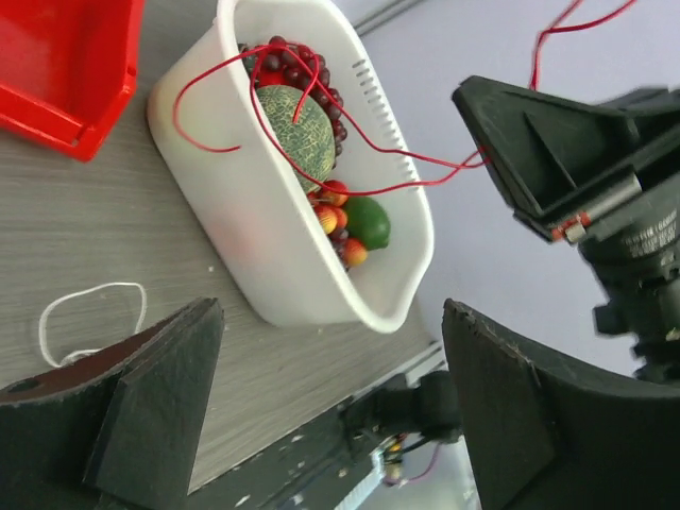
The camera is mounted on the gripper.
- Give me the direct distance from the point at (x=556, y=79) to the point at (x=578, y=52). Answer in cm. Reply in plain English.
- A straight line from the point at (x=556, y=79) to the point at (x=578, y=52) would be 5.3 cm long.
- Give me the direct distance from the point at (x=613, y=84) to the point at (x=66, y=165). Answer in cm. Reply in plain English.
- A straight line from the point at (x=613, y=84) to the point at (x=66, y=165) would be 81.2 cm long.
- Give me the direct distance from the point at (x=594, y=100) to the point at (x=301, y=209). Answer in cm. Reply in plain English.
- A straight line from the point at (x=594, y=100) to the point at (x=301, y=209) would be 66.2 cm long.
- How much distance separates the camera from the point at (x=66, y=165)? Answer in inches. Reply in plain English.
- The depth of the point at (x=66, y=165) is 12.8 in.
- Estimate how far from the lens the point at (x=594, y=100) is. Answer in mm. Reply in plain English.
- Measured from the camera, the point at (x=594, y=100) is 719 mm away.
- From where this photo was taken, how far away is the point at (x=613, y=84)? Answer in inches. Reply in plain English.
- From the lens, the point at (x=613, y=84) is about 27.7 in away.
